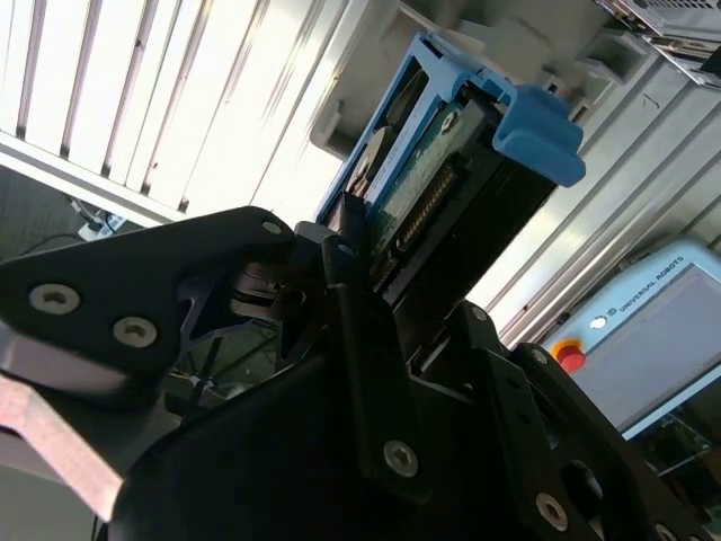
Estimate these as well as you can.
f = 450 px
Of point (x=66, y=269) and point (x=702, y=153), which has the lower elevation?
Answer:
It's point (x=702, y=153).
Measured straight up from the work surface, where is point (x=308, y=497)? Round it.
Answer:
Its height is 39 centimetres.
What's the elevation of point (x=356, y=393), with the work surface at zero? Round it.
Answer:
Its height is 38 centimetres.
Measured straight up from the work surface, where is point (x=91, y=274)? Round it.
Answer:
It's 37 centimetres up.
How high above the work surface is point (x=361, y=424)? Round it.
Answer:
It's 38 centimetres up.
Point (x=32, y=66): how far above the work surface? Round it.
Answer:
Its height is 0 centimetres.
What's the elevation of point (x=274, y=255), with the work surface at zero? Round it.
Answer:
It's 34 centimetres up.
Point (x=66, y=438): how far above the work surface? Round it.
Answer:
Its height is 39 centimetres.
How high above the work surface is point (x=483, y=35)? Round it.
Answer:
It's 2 centimetres up.
